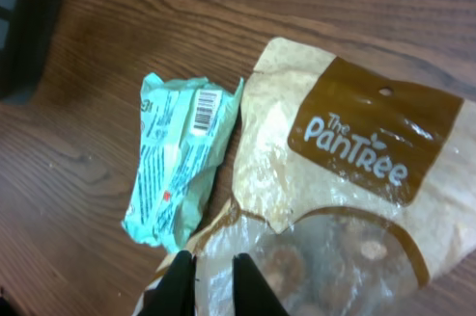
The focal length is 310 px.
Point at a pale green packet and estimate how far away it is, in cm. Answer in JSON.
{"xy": [188, 108], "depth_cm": 19.8}
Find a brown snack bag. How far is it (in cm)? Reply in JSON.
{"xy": [383, 178], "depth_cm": 15.2}
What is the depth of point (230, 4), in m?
0.226
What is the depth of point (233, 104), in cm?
19.5
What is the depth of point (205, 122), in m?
0.194
